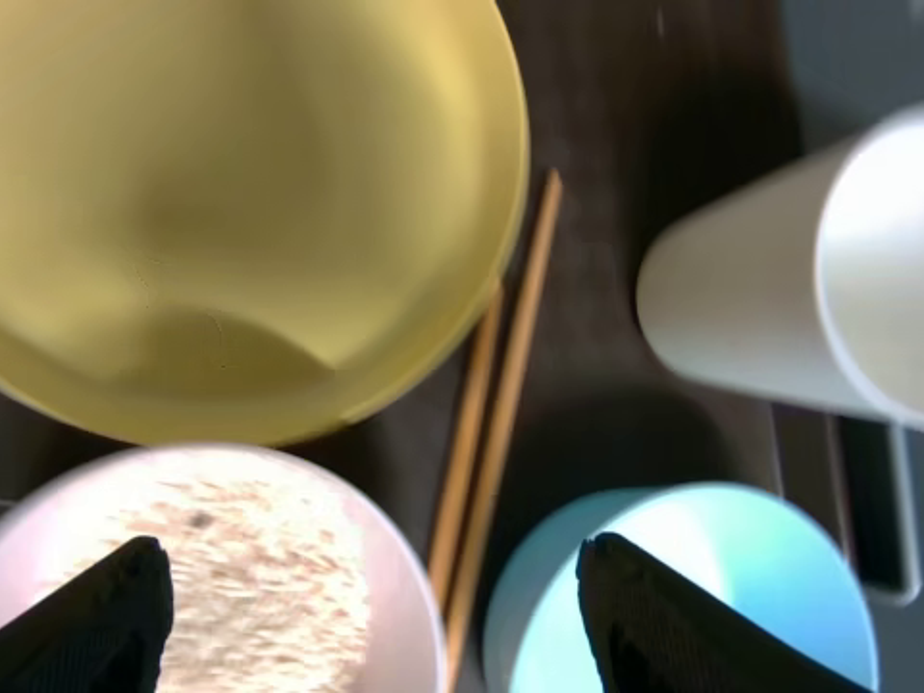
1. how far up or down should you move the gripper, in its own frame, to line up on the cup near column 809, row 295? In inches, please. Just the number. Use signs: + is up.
0.9
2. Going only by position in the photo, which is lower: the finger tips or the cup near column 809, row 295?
the finger tips
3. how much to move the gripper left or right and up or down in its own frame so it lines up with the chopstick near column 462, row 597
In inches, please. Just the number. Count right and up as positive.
(1.2, -3.5)
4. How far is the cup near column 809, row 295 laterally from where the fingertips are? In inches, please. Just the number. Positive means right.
3.8
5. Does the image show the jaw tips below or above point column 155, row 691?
above
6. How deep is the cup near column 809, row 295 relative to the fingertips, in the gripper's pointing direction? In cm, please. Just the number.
5.7
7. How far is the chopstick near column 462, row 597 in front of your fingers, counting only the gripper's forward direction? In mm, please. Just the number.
75
